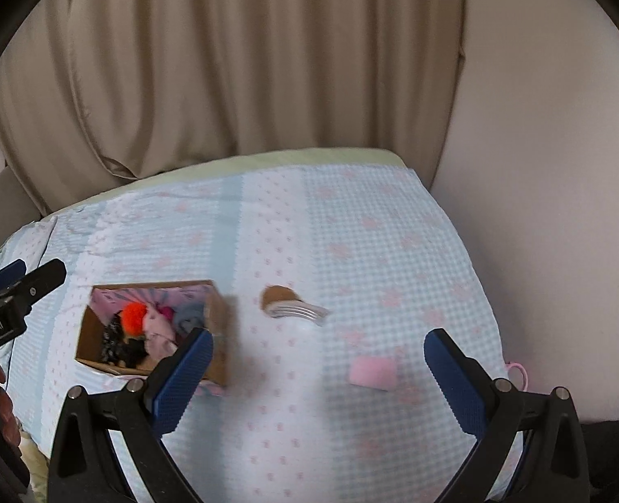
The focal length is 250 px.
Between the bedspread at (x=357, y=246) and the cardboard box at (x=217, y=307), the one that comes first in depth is the cardboard box.
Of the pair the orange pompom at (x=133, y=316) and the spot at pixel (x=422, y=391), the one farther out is the orange pompom at (x=133, y=316).
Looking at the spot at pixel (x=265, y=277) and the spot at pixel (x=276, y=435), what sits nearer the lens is the spot at pixel (x=276, y=435).
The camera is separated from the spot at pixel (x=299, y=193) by 26.3 inches.
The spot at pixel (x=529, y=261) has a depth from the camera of 17.2 inches.
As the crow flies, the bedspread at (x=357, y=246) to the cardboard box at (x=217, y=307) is 12.6 inches.
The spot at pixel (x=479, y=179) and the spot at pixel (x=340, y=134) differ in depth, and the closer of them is the spot at pixel (x=479, y=179).
